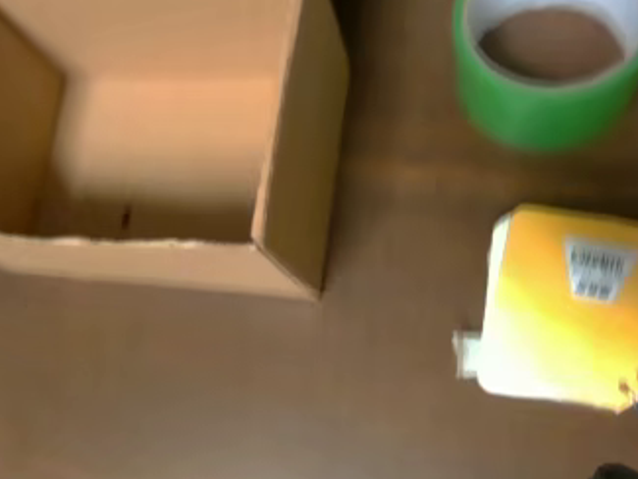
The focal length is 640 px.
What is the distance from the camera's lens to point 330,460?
30.5 centimetres

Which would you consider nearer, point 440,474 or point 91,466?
point 440,474

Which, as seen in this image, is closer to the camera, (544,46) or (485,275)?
(485,275)

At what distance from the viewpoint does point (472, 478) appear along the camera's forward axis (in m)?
0.289

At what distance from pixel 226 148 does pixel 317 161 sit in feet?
0.262

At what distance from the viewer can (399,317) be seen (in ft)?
1.043

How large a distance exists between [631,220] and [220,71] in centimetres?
23.0

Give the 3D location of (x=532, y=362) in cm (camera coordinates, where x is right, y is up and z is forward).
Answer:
(9.3, -5.4, 28.3)

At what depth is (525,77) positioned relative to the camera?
34.0 cm

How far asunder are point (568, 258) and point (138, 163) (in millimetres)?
240

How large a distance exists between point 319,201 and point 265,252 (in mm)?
79

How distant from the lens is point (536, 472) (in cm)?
28.5

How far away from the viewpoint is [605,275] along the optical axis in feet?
0.934

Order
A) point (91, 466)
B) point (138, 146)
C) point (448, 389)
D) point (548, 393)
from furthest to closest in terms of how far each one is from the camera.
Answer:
point (138, 146)
point (91, 466)
point (448, 389)
point (548, 393)

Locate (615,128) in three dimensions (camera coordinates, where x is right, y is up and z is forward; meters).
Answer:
(0.143, 0.053, 0.322)

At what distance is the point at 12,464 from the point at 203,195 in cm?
18.7

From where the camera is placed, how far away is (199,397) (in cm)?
32.9

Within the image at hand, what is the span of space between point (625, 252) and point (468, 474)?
0.120 m

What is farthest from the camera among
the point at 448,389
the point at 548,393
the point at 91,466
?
the point at 91,466

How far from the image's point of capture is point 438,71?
1.156 feet

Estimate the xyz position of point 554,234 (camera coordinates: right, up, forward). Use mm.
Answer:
(105, 2, 295)

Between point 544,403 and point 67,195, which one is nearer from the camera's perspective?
point 544,403

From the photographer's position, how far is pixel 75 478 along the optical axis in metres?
0.330
